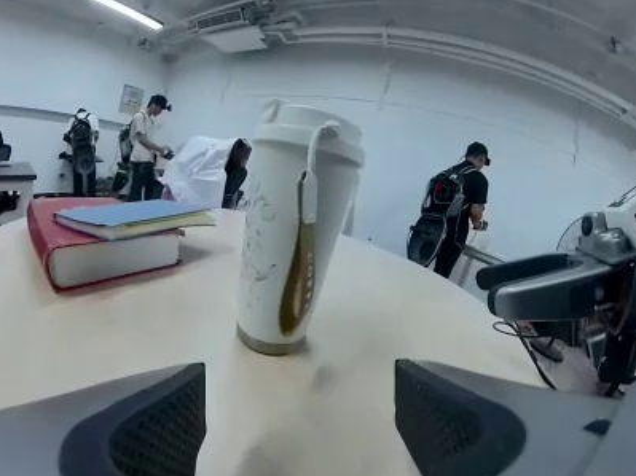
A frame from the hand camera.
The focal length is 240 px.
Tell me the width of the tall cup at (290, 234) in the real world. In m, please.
About 0.070 meters
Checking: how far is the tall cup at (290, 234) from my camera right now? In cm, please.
About 17.0 centimeters
